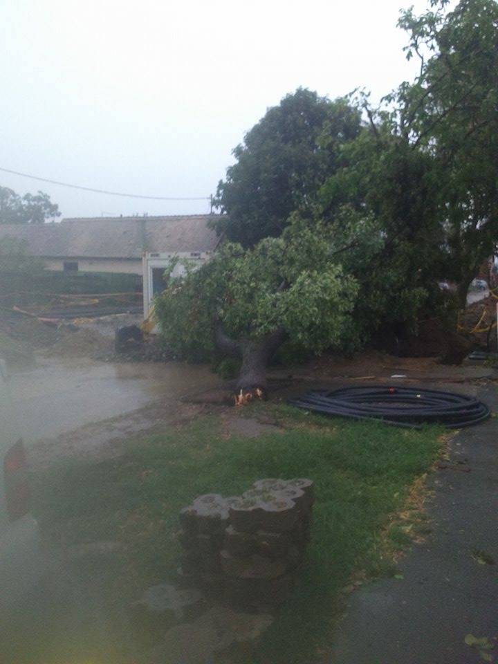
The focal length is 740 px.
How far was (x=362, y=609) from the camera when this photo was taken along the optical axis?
14.0 ft

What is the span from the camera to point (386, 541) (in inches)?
204

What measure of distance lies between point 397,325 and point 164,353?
5.32 m

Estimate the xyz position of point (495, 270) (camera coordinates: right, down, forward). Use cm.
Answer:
(979, -243, 2955)

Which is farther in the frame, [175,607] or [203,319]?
[203,319]

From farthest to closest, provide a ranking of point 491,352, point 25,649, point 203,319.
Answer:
point 491,352 → point 203,319 → point 25,649

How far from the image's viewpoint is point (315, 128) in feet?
70.9

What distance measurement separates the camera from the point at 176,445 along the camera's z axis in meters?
7.83

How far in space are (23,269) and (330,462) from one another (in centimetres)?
2762

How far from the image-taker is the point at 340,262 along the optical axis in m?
12.3

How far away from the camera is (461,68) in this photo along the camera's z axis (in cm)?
1119

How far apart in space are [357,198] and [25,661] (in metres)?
11.8

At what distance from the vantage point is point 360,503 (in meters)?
5.88

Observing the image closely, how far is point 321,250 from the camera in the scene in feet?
36.7

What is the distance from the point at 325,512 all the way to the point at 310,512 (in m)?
1.01

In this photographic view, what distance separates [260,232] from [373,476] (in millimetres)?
15427

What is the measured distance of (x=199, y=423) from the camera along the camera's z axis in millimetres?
8961

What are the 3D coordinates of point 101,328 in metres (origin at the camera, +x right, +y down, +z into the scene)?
(-5.02, -0.11, 25.31)

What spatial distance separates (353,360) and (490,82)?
551 cm

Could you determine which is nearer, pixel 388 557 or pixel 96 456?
pixel 388 557

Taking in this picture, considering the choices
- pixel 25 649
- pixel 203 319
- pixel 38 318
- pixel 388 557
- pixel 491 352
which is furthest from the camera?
pixel 38 318

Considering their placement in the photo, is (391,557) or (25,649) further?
(391,557)

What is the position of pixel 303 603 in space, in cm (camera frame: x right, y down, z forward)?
(32, 156, 427)
